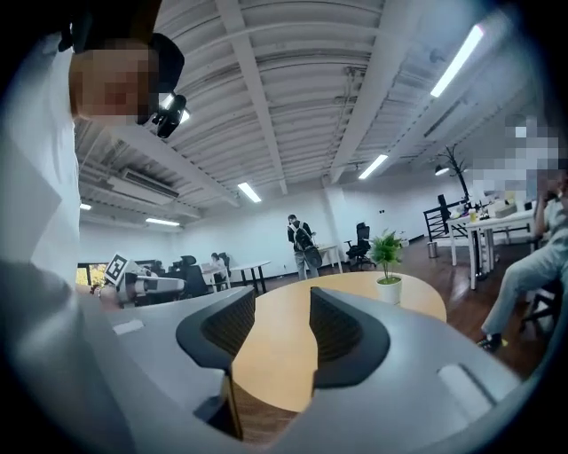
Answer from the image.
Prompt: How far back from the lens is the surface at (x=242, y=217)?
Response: 470 centimeters

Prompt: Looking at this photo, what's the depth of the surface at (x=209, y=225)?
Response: 480 centimeters

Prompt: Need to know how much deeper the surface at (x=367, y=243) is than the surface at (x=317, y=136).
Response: 65 centimeters

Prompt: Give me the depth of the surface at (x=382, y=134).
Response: 250 centimeters

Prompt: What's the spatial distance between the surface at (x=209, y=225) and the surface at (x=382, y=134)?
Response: 619 centimeters

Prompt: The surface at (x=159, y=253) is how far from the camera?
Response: 416 centimeters

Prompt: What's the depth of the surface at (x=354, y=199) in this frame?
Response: 435 centimeters

